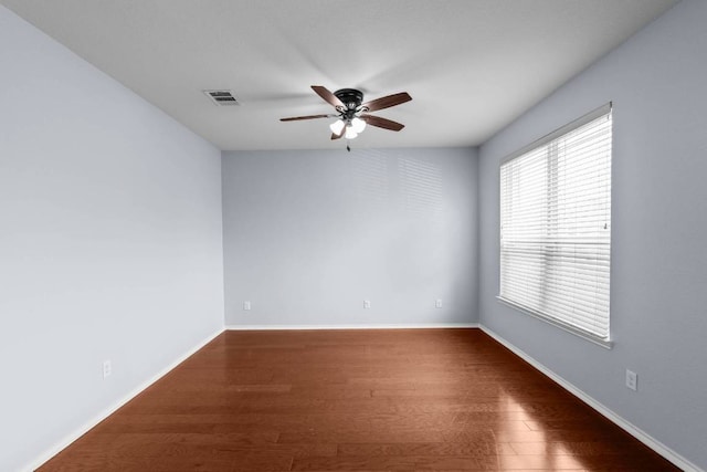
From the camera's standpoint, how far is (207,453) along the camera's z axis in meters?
1.84

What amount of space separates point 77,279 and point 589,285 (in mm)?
3716

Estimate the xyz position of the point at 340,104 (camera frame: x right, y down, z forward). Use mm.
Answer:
(-99, -1020, 2305)

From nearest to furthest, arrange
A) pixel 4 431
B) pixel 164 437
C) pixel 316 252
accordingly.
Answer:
pixel 4 431
pixel 164 437
pixel 316 252

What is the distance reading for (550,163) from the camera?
2.75 metres

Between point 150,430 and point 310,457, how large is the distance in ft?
3.91

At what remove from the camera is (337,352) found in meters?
3.46

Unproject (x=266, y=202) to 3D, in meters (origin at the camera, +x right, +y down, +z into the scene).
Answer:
(-1.27, -0.49, 4.35)

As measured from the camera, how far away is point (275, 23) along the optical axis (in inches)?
69.2

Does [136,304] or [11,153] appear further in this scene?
[136,304]

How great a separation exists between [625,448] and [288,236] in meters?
3.87

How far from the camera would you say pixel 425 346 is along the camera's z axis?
3.58 metres

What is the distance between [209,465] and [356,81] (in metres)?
2.81

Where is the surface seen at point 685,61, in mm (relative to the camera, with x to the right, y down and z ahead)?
(1801, -947, 1611)

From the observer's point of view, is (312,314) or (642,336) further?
(312,314)

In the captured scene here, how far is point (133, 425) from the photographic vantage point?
2139mm

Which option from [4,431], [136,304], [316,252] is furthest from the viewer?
[316,252]

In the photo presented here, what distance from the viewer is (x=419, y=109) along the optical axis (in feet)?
9.80

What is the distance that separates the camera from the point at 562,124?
100 inches

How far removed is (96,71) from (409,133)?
2988 mm

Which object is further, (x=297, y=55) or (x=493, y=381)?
(x=493, y=381)

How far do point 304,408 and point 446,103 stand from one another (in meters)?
2.95

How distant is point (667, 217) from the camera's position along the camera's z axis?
172 cm
